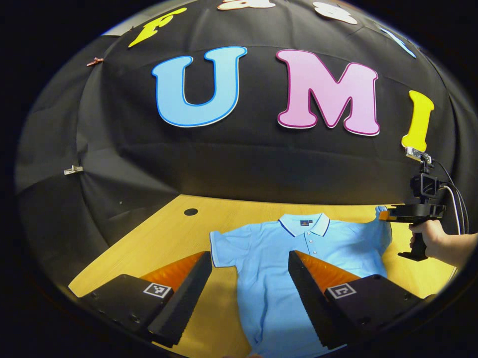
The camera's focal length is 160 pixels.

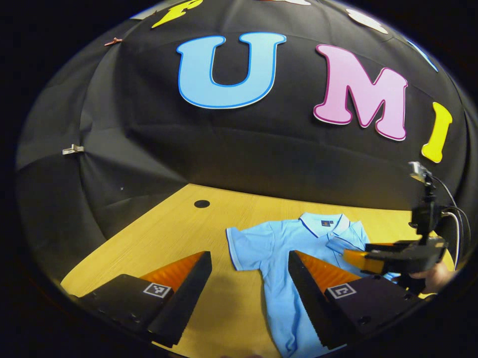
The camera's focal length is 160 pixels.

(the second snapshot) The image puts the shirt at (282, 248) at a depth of 0.33 metres.
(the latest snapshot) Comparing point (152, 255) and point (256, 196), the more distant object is point (256, 196).
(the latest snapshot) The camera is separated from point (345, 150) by 0.38 metres.
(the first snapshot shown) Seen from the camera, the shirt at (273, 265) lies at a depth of 0.29 metres.
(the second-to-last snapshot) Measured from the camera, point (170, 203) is 0.62 metres away.
